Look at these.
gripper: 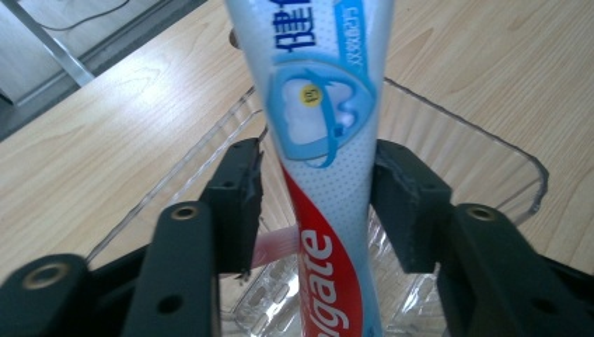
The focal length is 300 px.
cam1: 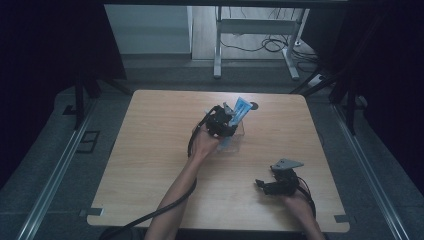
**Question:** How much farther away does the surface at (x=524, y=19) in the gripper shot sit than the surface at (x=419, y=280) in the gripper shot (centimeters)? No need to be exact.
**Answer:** roughly 9 centimetres

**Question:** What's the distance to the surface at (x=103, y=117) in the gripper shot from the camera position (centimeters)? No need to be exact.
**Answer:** roughly 26 centimetres

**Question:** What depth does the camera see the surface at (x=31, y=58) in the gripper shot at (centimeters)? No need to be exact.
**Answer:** roughly 133 centimetres

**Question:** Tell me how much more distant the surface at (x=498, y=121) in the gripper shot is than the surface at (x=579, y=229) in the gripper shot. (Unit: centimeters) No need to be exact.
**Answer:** roughly 4 centimetres

